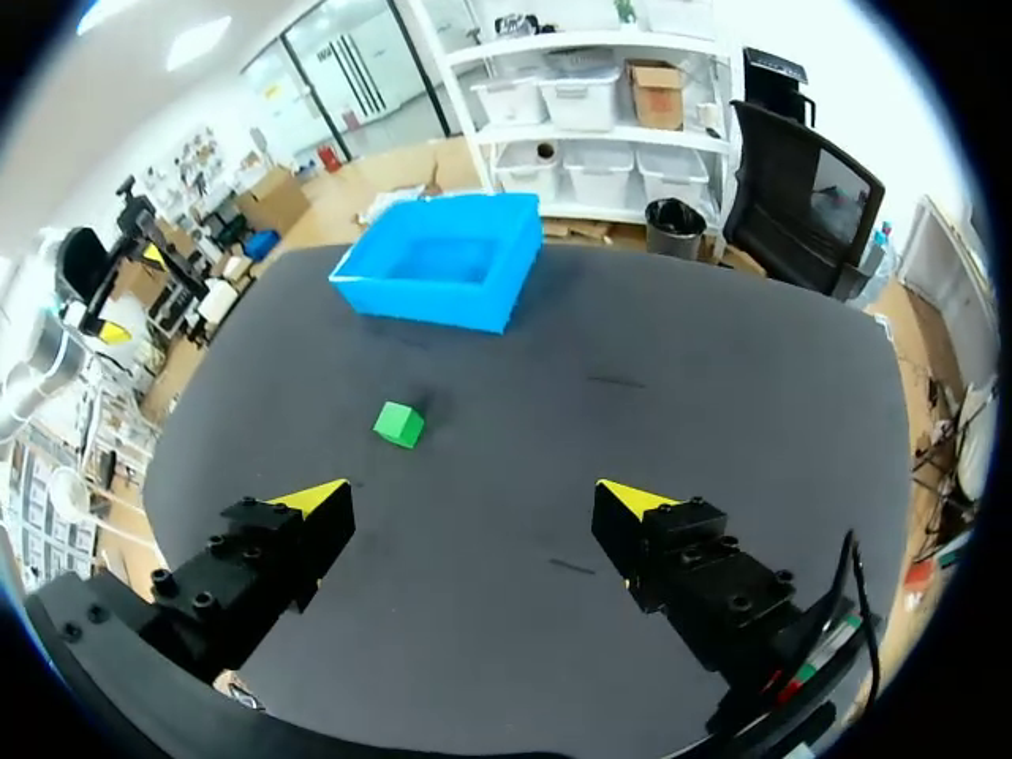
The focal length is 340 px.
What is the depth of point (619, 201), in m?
1.260
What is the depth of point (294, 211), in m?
2.696
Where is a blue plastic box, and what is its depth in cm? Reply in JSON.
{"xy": [440, 260], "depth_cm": 43.6}
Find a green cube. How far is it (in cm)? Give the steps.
Pixel: (399, 426)
Edge pixels: (379, 414), (419, 434)
Size in the image = sqrt((419 - 379)**2 + (434 - 414)**2) = 45 px
Physical size ~ 4.0 cm
Distance from the camera = focal length * physical size / size in the image = 340 * 4.0 / 45 = 30.2 cm
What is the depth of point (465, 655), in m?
0.188
